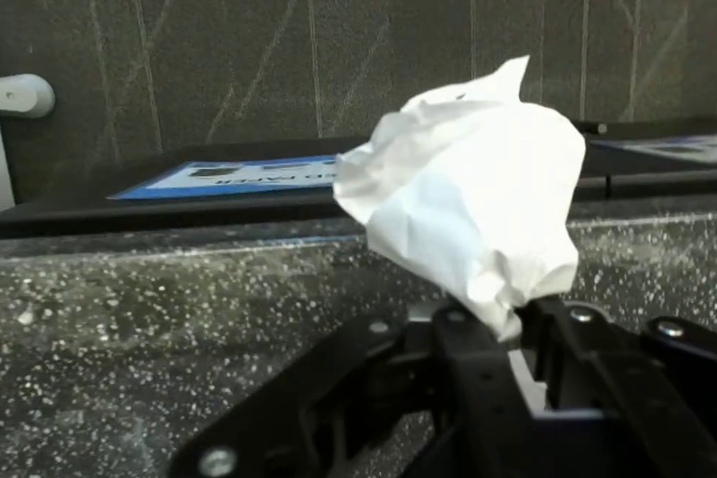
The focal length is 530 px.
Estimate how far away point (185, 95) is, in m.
1.01
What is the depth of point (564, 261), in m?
0.14
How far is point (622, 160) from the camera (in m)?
0.49
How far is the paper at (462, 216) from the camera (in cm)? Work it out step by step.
Physical span ~ 6.3 cm
Endpoints: (397, 263), (579, 133)
Apparent span = sqrt((579 - 397)**2 + (263 - 133)**2) = 224 px
Distance from the camera = focal length * physical span / apparent span = 530 * 6.3 / 224 = 14.9 cm
